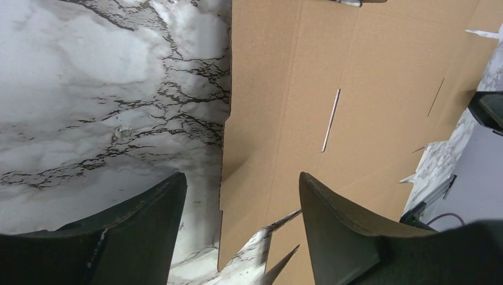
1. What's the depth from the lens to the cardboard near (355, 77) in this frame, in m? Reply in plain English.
Close to 0.222 m.
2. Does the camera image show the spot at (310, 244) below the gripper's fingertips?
Yes.
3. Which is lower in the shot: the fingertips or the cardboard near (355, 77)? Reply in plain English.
In the shot, the fingertips appear lower than the cardboard near (355, 77).
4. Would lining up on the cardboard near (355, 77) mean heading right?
yes
